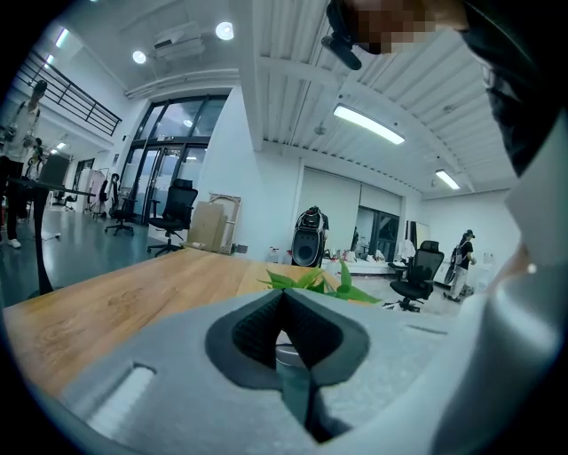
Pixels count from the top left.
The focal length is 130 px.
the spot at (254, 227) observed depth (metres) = 3.0
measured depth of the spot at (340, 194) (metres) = 3.4
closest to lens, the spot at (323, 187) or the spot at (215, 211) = spot at (215, 211)
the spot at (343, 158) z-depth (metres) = 3.0
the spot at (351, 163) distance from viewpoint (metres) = 3.2
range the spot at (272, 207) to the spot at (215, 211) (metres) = 1.2
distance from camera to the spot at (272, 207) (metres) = 3.0
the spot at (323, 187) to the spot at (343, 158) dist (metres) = 0.9
